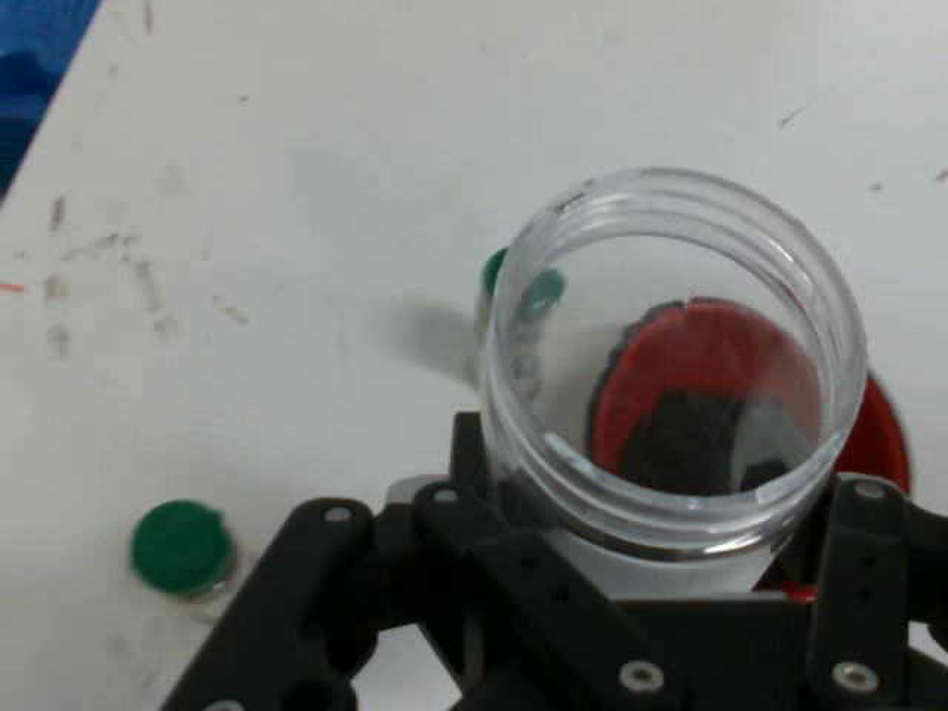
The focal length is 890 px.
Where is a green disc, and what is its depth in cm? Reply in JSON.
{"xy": [179, 545], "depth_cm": 35.1}
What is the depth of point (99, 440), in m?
0.468
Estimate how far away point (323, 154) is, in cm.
54.8
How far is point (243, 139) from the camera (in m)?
0.549
